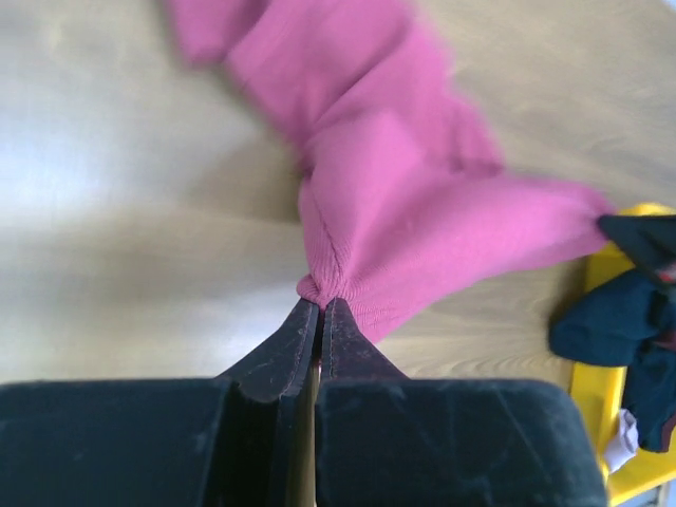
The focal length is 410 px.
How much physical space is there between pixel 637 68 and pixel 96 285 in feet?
2.157

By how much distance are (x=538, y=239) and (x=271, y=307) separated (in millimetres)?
240

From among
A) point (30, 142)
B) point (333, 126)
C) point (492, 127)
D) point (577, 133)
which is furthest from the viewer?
point (577, 133)

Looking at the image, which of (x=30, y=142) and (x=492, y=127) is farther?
(x=492, y=127)

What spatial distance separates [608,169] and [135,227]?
55.0 centimetres

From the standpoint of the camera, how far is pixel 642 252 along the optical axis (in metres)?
0.353

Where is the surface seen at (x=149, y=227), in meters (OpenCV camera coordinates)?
(-0.123, -0.020, 0.264)

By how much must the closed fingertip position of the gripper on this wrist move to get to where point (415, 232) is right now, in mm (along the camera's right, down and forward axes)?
(57, -34, 134)

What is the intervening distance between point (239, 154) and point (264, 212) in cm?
4.4

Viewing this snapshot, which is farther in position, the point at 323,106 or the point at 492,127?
the point at 492,127

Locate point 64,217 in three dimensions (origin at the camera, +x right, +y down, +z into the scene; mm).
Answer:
(-162, -25, 241)

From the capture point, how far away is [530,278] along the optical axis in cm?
46.7

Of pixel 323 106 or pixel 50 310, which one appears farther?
pixel 323 106

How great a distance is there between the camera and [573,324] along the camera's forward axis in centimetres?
46.9

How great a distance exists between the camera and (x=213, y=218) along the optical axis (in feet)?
0.932

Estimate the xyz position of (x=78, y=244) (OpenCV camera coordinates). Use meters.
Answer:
(-0.157, -0.009, 0.245)

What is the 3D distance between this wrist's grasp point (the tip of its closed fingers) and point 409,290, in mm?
162

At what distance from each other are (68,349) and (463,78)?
1.254 feet

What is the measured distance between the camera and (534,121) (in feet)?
1.448

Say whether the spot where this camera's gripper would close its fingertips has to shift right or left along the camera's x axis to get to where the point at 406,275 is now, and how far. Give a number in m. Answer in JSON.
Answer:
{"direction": "right", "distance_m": 0.051}

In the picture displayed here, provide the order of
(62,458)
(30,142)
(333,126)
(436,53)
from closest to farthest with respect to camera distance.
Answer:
1. (62,458)
2. (30,142)
3. (333,126)
4. (436,53)

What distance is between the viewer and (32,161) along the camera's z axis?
0.753 ft

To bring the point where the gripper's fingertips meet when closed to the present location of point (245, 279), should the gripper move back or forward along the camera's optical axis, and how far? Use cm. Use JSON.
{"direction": "forward", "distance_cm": 15.1}

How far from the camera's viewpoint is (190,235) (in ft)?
0.911

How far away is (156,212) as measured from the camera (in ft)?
0.870

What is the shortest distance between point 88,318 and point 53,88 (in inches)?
5.31

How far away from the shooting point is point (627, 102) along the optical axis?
1.735 ft
